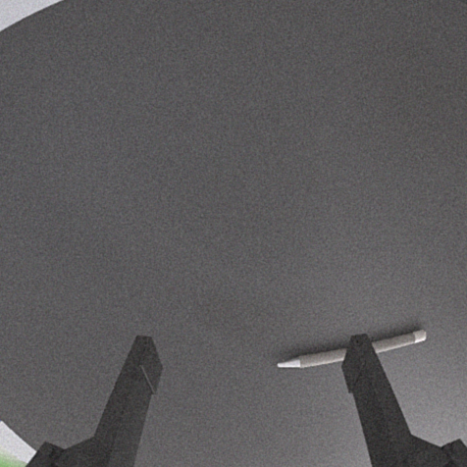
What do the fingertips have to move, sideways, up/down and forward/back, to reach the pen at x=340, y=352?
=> Right by 5.5 cm / down by 3.8 cm / forward by 3.1 cm
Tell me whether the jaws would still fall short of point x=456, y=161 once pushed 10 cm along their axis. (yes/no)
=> No
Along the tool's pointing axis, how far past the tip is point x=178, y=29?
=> About 3.7 cm
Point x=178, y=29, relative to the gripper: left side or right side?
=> Left
